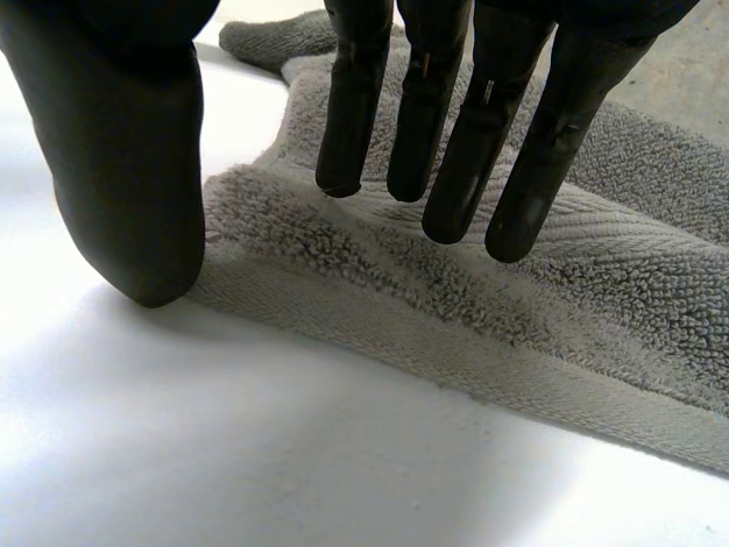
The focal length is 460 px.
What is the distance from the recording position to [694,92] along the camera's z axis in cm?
60.7

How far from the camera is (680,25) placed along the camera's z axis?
0.614m

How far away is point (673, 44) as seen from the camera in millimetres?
621

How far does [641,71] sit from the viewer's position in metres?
0.655

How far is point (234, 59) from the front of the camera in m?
0.385

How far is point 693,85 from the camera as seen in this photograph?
60.8 cm

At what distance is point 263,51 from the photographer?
368 millimetres

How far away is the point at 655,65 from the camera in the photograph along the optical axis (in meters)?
0.640

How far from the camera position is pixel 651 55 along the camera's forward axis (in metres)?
0.643

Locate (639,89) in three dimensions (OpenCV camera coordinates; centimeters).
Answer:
(39.7, -26.6, 65.8)

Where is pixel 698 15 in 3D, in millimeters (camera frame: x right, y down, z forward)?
(437, -338, 599)
